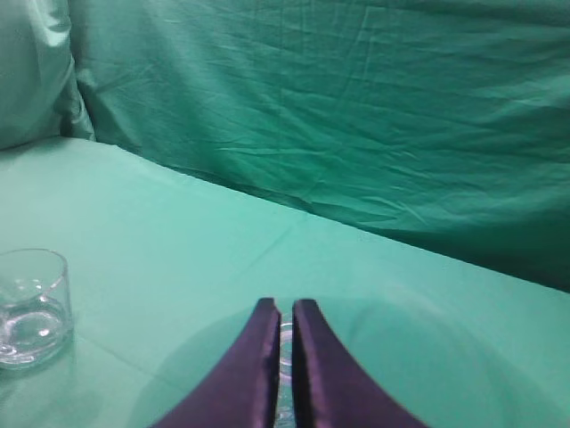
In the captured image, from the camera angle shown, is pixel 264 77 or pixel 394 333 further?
pixel 264 77

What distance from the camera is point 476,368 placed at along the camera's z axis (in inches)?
16.66

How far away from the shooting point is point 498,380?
0.411 metres

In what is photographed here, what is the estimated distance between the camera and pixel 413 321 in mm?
477

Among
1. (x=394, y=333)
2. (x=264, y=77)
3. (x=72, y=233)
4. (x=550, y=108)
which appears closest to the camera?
(x=394, y=333)

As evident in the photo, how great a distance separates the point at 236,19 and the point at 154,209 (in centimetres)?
31.3

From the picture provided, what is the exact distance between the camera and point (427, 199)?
61.7cm

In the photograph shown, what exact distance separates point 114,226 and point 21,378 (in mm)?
258

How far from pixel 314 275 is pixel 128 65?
1.768 feet

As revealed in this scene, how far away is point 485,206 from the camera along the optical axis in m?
0.578

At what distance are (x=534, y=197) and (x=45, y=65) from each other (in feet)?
2.718

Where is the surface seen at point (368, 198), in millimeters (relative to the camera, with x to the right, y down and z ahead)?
(124, -1, 663)

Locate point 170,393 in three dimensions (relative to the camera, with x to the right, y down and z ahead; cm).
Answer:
(-10.0, 16.7, 37.9)

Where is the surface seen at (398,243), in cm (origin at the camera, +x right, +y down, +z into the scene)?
(15.9, 6.4, 62.1)

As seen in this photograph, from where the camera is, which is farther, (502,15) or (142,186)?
(142,186)

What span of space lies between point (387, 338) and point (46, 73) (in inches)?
29.80

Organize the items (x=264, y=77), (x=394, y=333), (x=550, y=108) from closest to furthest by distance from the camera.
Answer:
(x=394, y=333), (x=550, y=108), (x=264, y=77)

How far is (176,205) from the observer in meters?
0.679

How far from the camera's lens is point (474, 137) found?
56.1 cm

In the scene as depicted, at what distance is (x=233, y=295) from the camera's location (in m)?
0.497

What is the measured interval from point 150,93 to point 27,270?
1.476 feet

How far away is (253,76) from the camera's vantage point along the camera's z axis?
686mm

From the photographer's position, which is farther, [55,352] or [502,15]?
[502,15]
